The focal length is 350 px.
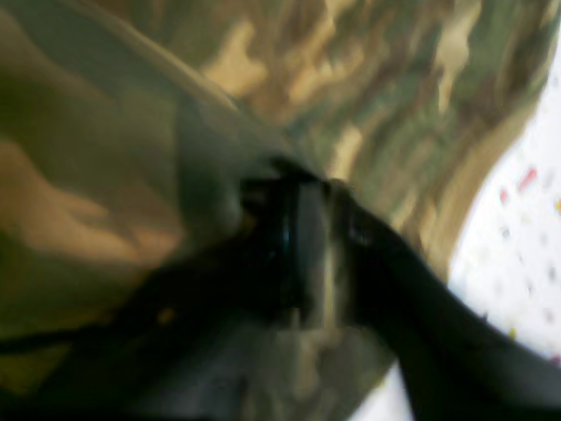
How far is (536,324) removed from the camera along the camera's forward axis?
0.628 feet

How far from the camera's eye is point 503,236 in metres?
0.19

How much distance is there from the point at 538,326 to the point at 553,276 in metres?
0.03

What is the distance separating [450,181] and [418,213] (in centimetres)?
2.8

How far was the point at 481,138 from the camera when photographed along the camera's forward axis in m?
0.18

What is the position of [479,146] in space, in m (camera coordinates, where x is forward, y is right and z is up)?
(0.181, 0.111, 0.036)

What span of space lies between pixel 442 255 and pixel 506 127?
8.6cm

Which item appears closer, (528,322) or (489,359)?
(489,359)

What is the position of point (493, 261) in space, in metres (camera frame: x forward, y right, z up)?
(0.183, 0.121, -0.029)

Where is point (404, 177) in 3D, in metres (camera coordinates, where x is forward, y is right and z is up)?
(0.164, 0.061, 0.016)

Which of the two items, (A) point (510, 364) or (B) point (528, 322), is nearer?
(A) point (510, 364)

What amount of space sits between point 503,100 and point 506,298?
11.3cm

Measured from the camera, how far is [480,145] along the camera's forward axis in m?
0.18

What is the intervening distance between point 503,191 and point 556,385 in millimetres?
174

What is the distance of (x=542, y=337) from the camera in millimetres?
193

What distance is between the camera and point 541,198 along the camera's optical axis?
0.643ft

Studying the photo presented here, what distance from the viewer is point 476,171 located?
0.593ft

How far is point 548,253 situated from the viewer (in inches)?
7.75

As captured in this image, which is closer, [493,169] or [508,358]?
[508,358]

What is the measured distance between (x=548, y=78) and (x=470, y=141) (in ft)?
0.26

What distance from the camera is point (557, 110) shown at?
0.20 metres
